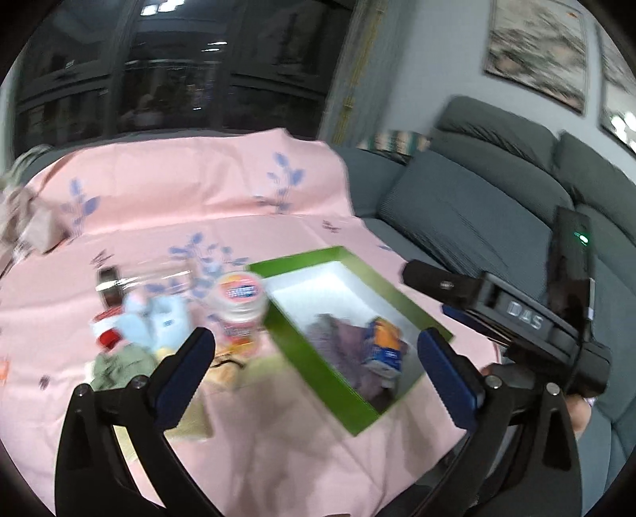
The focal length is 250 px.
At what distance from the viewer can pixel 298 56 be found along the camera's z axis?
1.026 meters

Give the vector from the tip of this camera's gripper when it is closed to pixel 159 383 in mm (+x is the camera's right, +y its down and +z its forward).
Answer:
(-54, 7, -69)

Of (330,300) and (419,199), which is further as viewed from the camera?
(419,199)

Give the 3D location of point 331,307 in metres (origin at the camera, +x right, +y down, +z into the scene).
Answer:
(0.022, 0.082, 0.426)

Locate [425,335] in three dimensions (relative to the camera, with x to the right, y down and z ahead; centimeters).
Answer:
(4.8, 3.4, 9.9)

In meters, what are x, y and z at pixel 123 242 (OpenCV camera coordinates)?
(-0.437, -0.040, 0.416)

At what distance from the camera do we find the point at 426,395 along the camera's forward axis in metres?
0.304

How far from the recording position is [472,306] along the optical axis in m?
0.099

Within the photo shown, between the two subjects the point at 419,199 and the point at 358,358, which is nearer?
the point at 358,358

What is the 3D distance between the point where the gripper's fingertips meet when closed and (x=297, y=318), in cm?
26.2

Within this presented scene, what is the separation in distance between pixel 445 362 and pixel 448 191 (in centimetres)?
84.6

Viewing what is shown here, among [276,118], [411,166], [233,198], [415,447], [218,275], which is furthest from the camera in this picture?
[276,118]

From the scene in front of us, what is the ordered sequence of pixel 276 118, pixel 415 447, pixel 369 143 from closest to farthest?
pixel 415 447, pixel 369 143, pixel 276 118

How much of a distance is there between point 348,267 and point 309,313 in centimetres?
12.5

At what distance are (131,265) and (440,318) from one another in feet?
2.086

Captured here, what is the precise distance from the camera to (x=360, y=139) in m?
1.304

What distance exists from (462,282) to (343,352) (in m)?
0.214

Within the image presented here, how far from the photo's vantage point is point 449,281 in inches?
4.80

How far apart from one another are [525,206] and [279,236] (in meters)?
0.850

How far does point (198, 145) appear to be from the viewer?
553 millimetres

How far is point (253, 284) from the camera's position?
27.4 cm

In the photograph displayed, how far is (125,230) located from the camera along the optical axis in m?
0.453

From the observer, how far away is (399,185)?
880mm

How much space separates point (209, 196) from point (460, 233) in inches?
30.07

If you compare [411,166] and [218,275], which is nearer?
[218,275]

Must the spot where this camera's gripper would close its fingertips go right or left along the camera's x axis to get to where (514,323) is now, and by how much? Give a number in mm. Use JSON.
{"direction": "right", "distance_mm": 95}

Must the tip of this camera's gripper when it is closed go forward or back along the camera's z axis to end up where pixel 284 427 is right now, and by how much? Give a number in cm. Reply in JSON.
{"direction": "forward", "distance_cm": 10.1}
